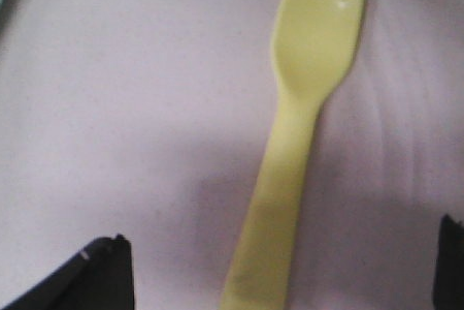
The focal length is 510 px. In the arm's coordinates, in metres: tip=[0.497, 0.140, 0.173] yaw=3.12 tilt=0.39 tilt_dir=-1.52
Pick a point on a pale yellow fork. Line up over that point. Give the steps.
Pale yellow fork: at (321, 11)
Spot straight below the gripper: (286, 239)
Error right in the picture ≈ 0.013 m
Error up in the picture ≈ 0.069 m
Picture right, in the arm's axes = (cos(yaw), sin(yaw)) = (cos(3.12), sin(3.12)) = (-1.000, 0.022)
Picture up, in the arm's axes = (-sin(yaw), cos(yaw)) = (-0.022, -1.000)
Move = error right × picture right + error up × picture up = 0.013 × (-1.000, 0.022) + 0.069 × (-0.022, -1.000) = (-0.015, -0.069) m
Goal = tip + move = (0.497, 0.140) + (-0.015, -0.069) = (0.482, 0.071) m
Distance to move = √((-0.015)² + (-0.069)²) = 0.071 m
Lined up already (within 0.02 m)? 0.071 ≥ 0.02, so no
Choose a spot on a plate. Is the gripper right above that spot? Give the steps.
Plate: at (122, 115)
Spot straight below the gripper: (286, 239)
Error right in the picture ≈ -0.052 m
Error up in the picture ≈ 0.040 m
Picture right, in the arm's axes = (cos(yaw), sin(yaw)) = (cos(3.12), sin(3.12)) = (-1.000, 0.022)
Picture up, in the arm's axes = (-sin(yaw), cos(yaw)) = (-0.022, -1.000)
Move = error right × picture right + error up × picture up = -0.052 × (-1.000, 0.022) + 0.040 × (-0.022, -1.000) = (0.051, -0.041) m
Goal = tip + move = (0.497, 0.140) + (0.051, -0.041) = (0.548, 0.099) m
Distance to move = √(0.051² + (-0.041)²) = 0.065 m
Lined up (within 0.02 m)? 0.065 ≥ 0.02, so no
